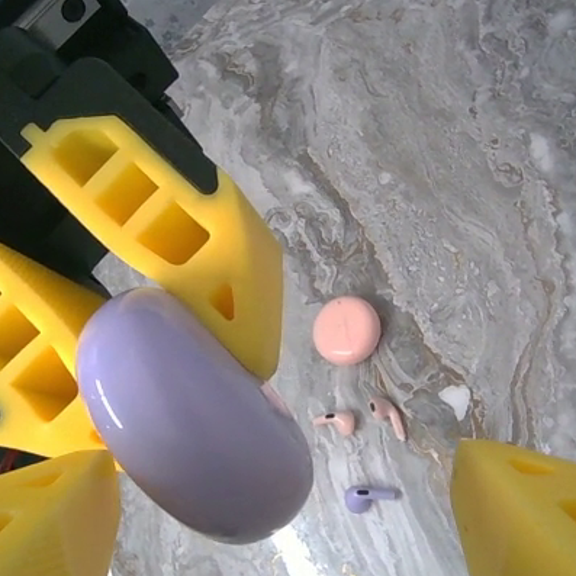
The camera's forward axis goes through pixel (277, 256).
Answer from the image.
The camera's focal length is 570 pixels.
[request] What move, in metres along the camera axes (x forward, y right, z down), would bring the gripper's fingertips exactly to the lavender earbud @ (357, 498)?
[reply] (0.260, 0.049, 0.116)
